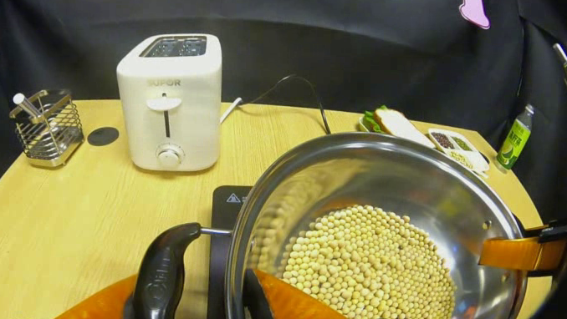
How far is the pot at x=385, y=190 to the black side handle at x=164, y=286? [centimeters] Format: JSON
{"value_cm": 20.7}
Using depth, how far is the spot at x=196, y=143 from the spot at x=361, y=117? [centimeters] Format: JSON
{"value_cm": 36.0}
please estimate depth for the pot at x=385, y=190
[centimeters] Format: JSON
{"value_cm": 23.8}
Give me the range from the camera to the black side handle at x=164, y=286. [centimeters] Format: JSON
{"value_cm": 9.4}
